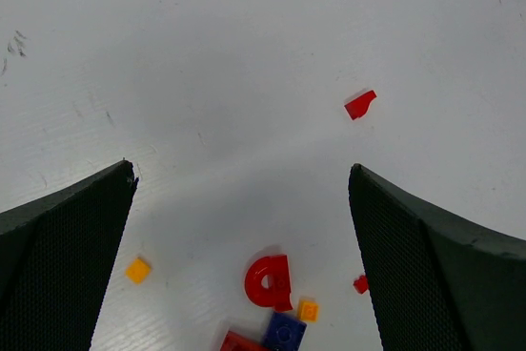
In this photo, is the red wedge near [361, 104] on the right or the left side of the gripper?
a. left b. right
b
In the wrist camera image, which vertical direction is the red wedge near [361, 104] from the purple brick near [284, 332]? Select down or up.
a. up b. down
a
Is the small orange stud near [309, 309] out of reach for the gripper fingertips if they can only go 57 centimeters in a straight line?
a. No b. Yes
a
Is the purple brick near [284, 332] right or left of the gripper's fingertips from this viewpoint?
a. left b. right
b
